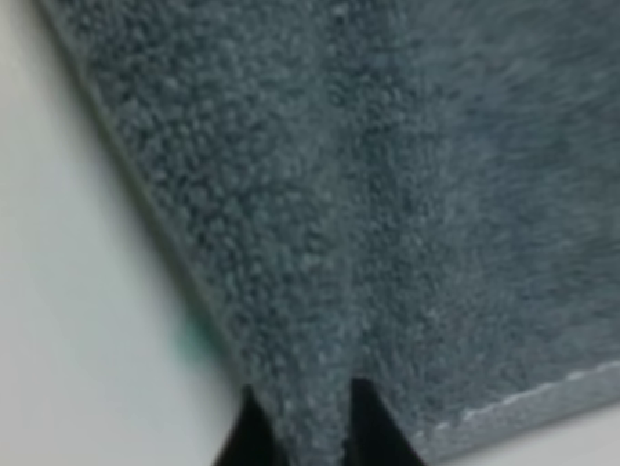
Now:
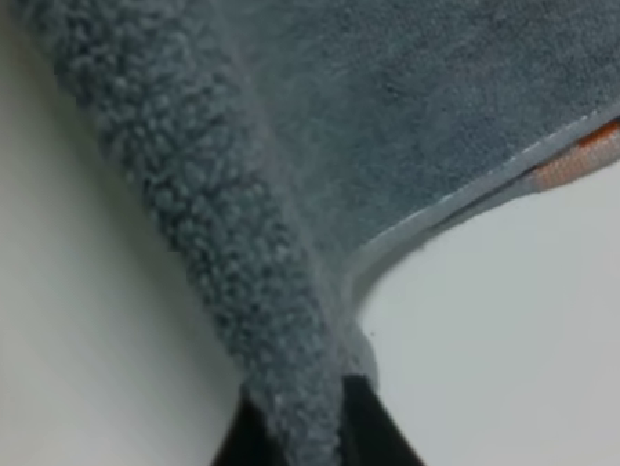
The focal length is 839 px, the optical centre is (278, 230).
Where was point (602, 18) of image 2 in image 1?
out of view
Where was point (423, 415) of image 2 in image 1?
out of view
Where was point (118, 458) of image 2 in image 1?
out of view
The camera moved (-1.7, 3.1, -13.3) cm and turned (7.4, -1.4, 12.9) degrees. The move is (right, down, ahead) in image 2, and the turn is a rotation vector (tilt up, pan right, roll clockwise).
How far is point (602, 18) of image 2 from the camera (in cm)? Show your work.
Match in image 1: out of view, so can't triangulate
Estimated depth ≈ 24.7 cm
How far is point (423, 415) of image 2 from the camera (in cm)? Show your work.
Match in image 1: out of view, so can't triangulate
Estimated depth ≈ 25.6 cm
